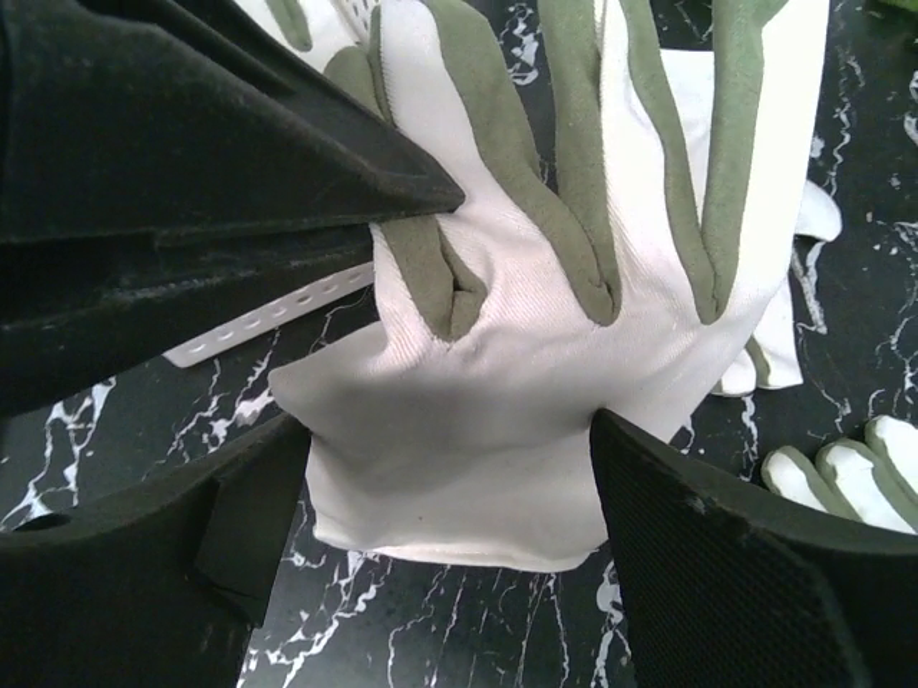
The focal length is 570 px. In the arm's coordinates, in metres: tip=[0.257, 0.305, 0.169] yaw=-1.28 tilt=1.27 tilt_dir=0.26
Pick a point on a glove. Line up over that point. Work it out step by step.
Glove: pixel (537, 308)
Spot straight below the gripper: (450, 424)
Offset right in the image ≈ 0.014 m
Offset up in the image ≈ 0.009 m
Image right, in the arm's axes = (cos(yaw), sin(yaw)) = (cos(-1.28), sin(-1.28)) = (0.287, -0.958)
Image up, in the arm's axes = (-sin(yaw), cos(yaw)) = (0.958, 0.287)
Move = offset right × image right + offset up × image up = 0.014 × (0.287, -0.958) + 0.009 × (0.958, 0.287) = (0.013, -0.011) m
New position = tip + move = (0.257, 0.305) + (0.013, -0.011) = (0.270, 0.294) m
Length of the move = √(0.013² + (-0.011)²) = 0.017 m
Already lined up (within 0.02 m)? 0.017 < 0.02, so yes
